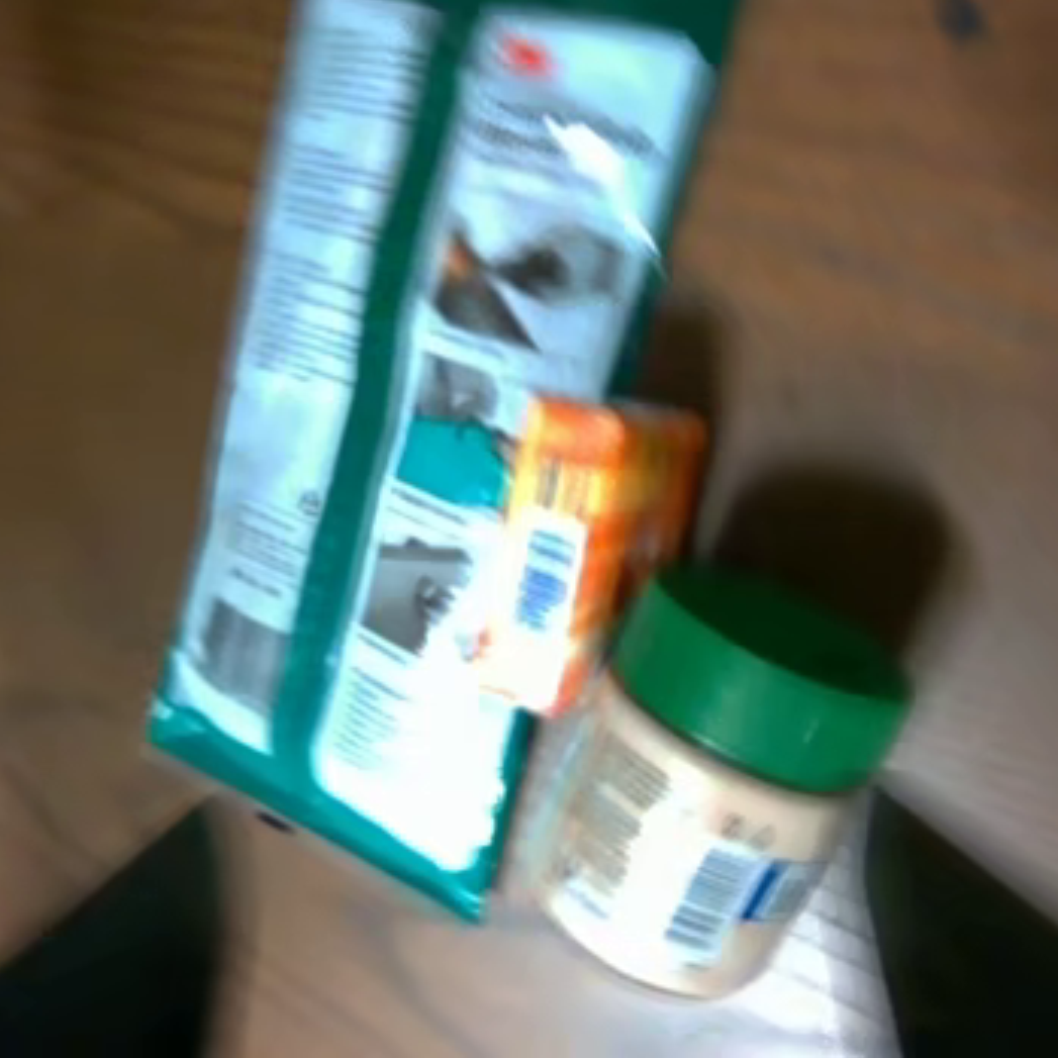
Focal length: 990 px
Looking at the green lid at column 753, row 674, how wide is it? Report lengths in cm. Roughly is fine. The green lid at column 753, row 674: about 6 cm.
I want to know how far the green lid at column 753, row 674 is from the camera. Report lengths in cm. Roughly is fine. Roughly 20 cm.
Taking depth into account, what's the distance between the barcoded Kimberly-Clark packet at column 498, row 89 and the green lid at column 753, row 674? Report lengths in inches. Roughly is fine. Approximately 7 in.
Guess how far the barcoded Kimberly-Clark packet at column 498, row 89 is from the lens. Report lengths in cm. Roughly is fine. About 27 cm from the camera.
